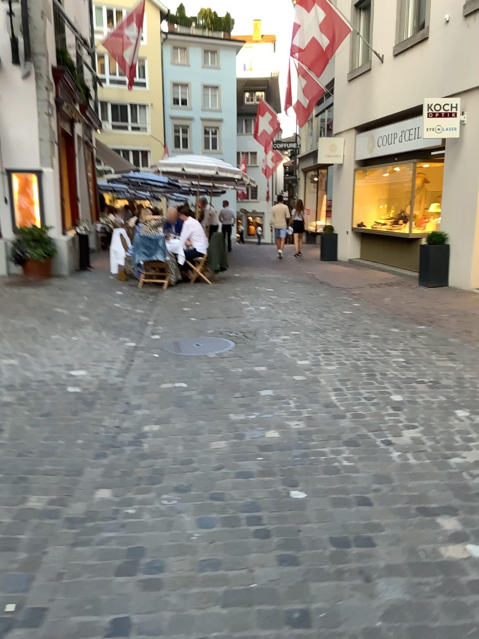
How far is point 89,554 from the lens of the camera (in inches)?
82.0

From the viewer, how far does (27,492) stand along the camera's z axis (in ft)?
8.27

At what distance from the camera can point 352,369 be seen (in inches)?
171

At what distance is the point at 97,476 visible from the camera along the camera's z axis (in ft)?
8.78

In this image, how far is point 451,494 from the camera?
8.16 ft

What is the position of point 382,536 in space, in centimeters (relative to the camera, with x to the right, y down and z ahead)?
(59, 92, 216)

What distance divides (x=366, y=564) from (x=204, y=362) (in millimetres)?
2748

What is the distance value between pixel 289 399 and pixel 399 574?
5.93ft

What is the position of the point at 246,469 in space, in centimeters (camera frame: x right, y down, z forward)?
(4, 81, 273)

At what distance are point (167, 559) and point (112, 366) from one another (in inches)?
101

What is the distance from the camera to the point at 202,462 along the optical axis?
9.30 feet

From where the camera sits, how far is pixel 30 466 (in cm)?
275

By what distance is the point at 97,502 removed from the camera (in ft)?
8.05

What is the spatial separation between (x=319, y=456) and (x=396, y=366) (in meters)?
1.85

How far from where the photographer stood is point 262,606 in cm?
180

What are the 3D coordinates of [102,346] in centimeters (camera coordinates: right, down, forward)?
(-129, 33, 498)

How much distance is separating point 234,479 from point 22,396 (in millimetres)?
1841

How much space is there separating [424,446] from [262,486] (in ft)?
3.35
